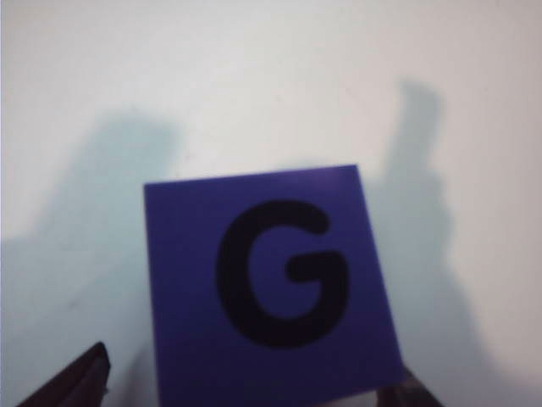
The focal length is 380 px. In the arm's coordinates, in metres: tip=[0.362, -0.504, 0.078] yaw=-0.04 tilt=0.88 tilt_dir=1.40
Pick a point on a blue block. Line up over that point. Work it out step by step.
Blue block: at (272, 309)
Where the gripper would land: (240, 358)
Gap right in the picture ≈ 0.005 m
Gap up in the picture ≈ 0.010 m
Picture right, in the arm's axes = (cos(yaw), sin(yaw)) = (cos(-0.04), sin(-0.04)) = (0.999, -0.040)
Picture up, in the arm's axes = (-sin(yaw), cos(yaw)) = (0.040, 0.999)
Move = gap right · picture right + gap up · picture up = 0.005 · (0.999, -0.040) + 0.010 · (0.040, 0.999) = (0.005, 0.010) m
New position = tip + move = (0.362, -0.504) + (0.005, 0.010) = (0.367, -0.494) m
Length of the move = √(0.005² + 0.010²) = 0.011 m
Lined up already (within 0.02 m)? 0.011 < 0.02, so yes
